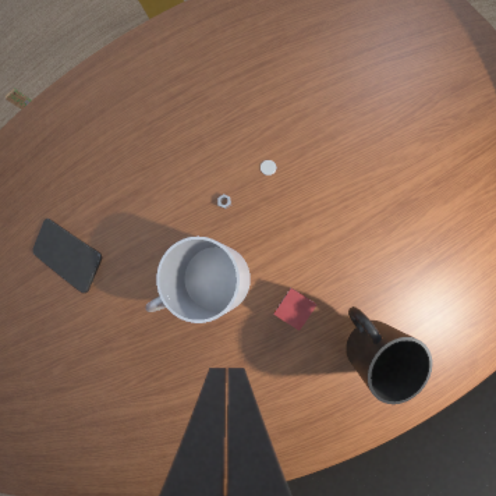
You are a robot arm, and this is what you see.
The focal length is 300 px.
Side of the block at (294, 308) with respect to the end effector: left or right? Right
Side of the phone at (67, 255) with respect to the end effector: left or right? Left
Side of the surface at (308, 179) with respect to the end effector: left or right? Right
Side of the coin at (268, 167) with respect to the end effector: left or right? Right
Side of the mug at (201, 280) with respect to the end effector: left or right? Left
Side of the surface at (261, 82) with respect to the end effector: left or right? Right
